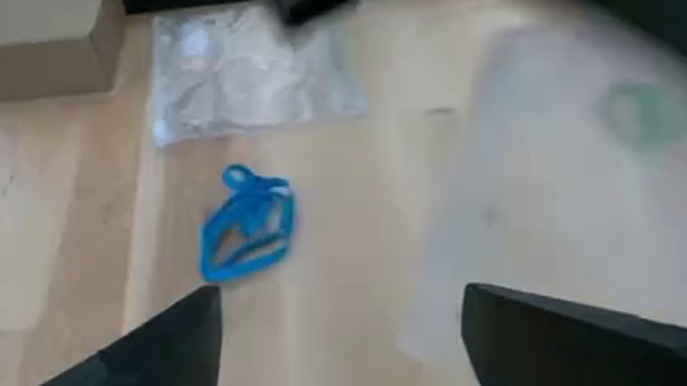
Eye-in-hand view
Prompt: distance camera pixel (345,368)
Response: 26.8 centimeters.

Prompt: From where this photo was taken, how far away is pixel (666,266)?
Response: 31.1 centimeters.

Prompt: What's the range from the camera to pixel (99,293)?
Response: 29.3 centimeters.

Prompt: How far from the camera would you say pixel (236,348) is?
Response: 27.4 centimeters.

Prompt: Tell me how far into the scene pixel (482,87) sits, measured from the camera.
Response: 40.9 centimeters.

